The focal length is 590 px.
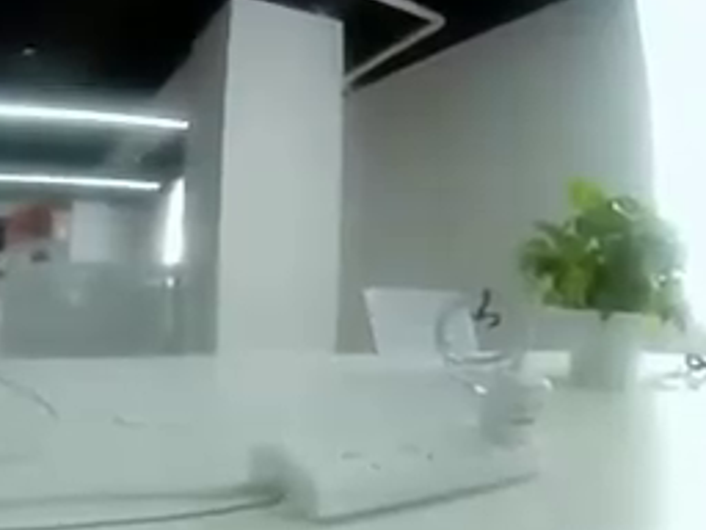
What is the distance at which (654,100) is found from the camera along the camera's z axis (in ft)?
5.39

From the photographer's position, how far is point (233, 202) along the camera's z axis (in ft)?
9.68

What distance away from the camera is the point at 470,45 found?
2.37m

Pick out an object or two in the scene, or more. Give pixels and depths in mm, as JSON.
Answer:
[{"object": "white power strip", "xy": [398, 467], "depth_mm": 323}, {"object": "potted plant", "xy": [597, 263], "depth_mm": 967}]

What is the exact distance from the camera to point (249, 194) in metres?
2.99

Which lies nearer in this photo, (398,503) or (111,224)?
(398,503)

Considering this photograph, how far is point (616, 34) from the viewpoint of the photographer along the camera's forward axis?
1.75 metres

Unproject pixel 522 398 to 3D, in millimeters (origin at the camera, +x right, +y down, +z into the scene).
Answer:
(125, 94, 405)

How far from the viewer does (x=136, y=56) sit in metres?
3.34

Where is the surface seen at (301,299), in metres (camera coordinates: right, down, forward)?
(-0.269, 0.182, 3.076)

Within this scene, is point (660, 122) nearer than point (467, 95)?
Yes

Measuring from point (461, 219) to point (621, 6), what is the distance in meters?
1.08

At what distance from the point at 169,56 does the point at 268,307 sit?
1.75 m

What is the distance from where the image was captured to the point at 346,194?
3.17 m

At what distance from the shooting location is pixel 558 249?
3.501ft

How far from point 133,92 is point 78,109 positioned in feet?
1.28

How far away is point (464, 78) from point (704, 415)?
2.05 meters

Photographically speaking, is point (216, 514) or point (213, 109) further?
point (213, 109)
